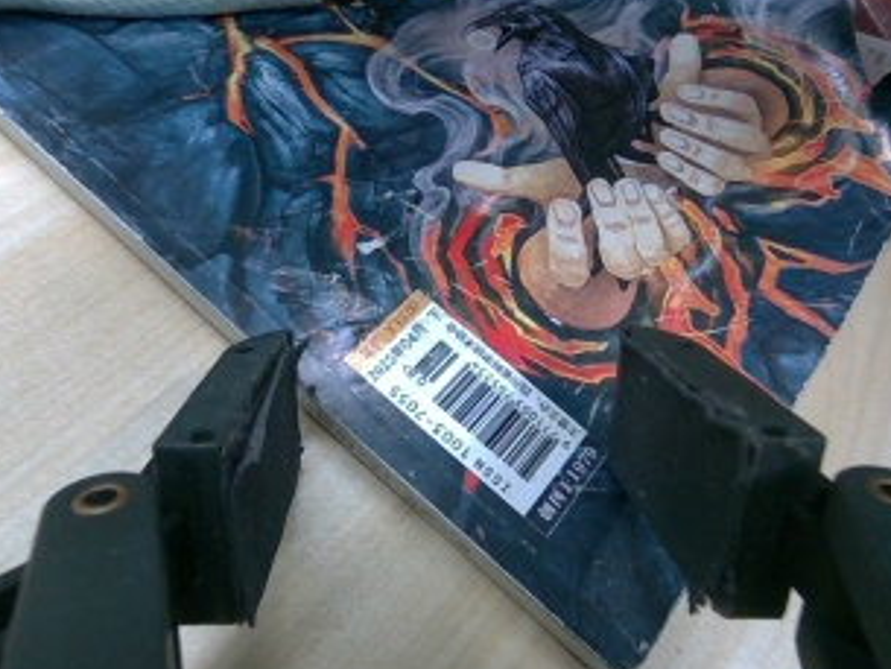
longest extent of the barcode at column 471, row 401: 19mm
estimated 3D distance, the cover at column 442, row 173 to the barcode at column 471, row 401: 55mm
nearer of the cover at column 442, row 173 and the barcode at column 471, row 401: the barcode
